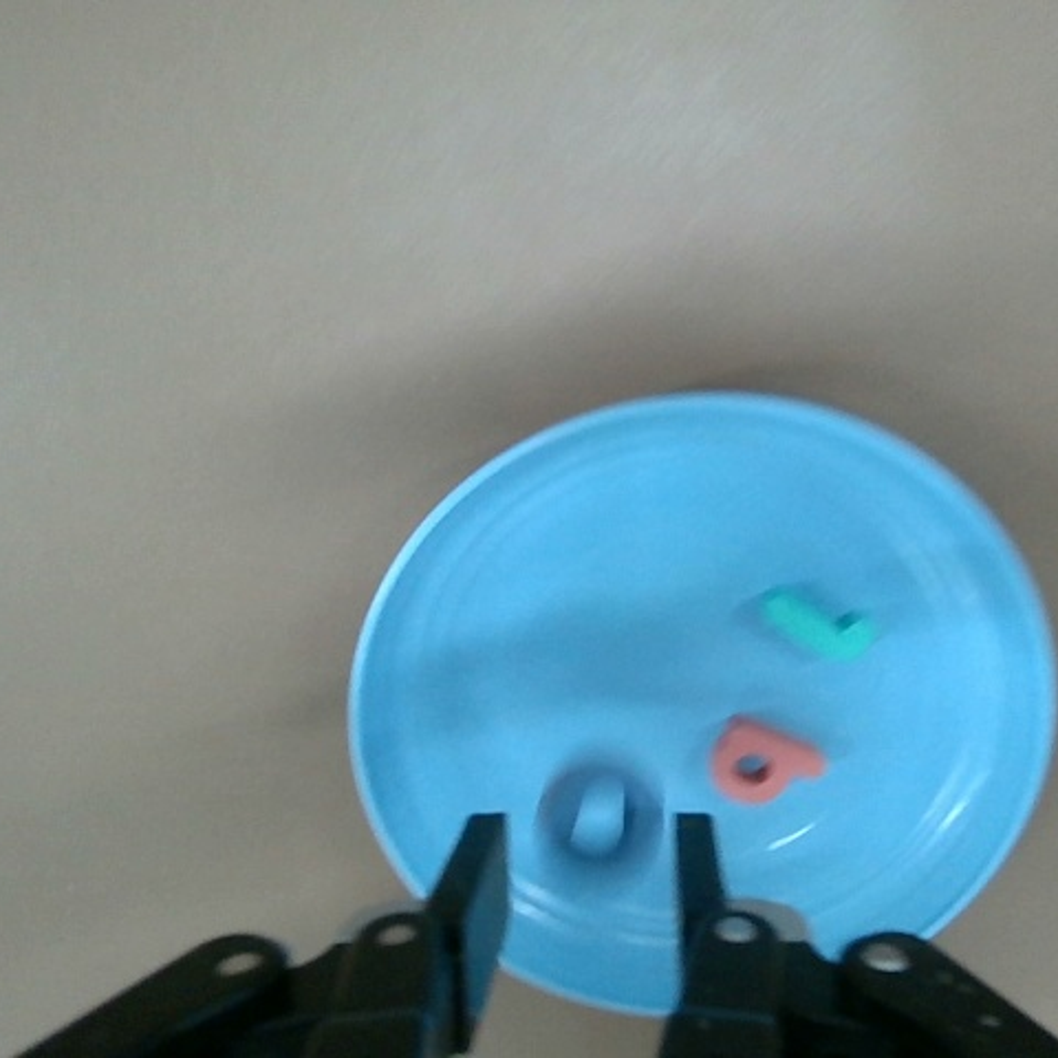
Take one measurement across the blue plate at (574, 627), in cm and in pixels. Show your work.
True size ≈ 19.4 cm
Opposite edges: (360, 791), (1034, 592)
Size in pixels = √((1034 − 360)² + (791 − 592)²) = 703 px
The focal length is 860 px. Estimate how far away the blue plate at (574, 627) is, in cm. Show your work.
Depth = focal length × true size / size in pixels = 860 × 19.4 / 703 = 23.7 cm
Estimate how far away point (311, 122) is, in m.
0.21
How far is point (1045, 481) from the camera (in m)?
0.24
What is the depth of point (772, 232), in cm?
22.3
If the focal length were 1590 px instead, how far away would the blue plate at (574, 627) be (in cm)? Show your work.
Depth = focal length × true size / size in pixels = 1590 × 19.4 / 703 = 43.9 cm
